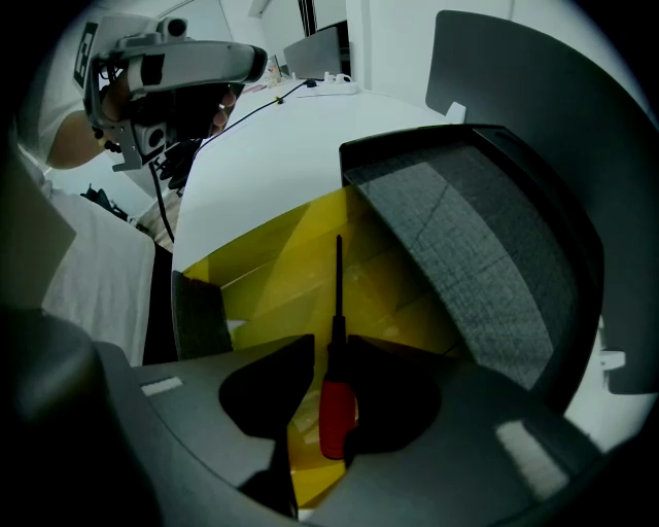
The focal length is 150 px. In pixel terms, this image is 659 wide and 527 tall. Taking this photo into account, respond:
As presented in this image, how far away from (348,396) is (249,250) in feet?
0.435

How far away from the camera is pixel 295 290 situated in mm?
130

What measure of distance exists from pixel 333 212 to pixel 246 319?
122 millimetres

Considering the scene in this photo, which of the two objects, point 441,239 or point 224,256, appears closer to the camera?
point 441,239

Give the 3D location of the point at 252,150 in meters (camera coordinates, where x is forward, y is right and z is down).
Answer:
(0.244, -0.151, -0.211)

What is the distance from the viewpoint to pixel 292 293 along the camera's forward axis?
12.9 centimetres

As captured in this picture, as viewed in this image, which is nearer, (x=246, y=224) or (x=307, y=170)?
(x=246, y=224)

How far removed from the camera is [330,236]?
142 millimetres

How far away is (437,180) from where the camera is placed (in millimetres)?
87

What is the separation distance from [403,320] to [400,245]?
0.209ft

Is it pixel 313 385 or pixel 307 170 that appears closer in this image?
pixel 313 385

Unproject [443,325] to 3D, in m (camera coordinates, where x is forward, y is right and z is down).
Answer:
(0.102, 0.089, 0.052)

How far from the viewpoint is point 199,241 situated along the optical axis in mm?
170

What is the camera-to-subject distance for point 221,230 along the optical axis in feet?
0.562

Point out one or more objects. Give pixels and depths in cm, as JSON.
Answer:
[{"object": "screwdriver", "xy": [338, 389], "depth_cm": 9.0}, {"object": "open yellow drawer", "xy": [272, 256], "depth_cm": 13.9}]

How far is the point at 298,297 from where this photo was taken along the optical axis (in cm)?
12.8

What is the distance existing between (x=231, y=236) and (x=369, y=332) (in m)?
0.178

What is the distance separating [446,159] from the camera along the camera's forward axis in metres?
0.095
